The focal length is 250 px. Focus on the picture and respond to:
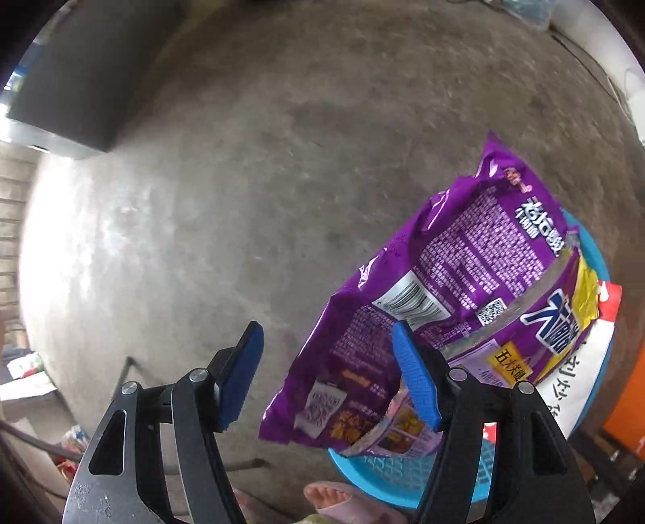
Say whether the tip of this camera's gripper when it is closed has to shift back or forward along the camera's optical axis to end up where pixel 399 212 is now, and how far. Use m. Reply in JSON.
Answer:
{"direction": "forward", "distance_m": 0.173}

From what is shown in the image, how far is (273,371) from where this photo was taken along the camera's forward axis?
0.334 m

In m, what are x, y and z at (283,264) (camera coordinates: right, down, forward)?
(-0.063, -0.002, 0.326)

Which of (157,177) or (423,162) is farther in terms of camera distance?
(157,177)

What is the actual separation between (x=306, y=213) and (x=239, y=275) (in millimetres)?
128

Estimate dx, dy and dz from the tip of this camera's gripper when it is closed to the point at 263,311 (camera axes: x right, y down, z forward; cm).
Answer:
(-9.3, 2.7, 20.3)

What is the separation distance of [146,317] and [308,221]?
36.4cm

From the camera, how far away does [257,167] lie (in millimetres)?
330

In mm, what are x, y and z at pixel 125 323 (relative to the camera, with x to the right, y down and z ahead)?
(-439, 124, 385)

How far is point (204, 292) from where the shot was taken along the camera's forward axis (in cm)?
34.7

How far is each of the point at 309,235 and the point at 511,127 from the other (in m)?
0.370

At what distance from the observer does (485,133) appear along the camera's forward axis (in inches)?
11.00

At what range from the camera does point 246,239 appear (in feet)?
1.096

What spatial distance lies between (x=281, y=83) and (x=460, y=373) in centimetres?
44.1

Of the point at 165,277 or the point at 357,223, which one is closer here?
the point at 357,223

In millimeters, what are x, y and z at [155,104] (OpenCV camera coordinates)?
(-403, -371, 370)

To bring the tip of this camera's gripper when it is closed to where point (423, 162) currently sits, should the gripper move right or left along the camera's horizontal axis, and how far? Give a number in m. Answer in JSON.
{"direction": "right", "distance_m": 0.124}

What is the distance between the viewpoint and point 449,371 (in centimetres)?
7.0

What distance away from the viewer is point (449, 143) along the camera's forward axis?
11.39 inches

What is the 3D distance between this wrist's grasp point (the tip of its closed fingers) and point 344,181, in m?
0.235

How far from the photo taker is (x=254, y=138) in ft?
1.085

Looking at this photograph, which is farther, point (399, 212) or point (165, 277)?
point (165, 277)

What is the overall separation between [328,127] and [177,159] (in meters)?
0.275

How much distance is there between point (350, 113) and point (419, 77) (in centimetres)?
14.0

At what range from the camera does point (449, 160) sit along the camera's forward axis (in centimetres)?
29.0
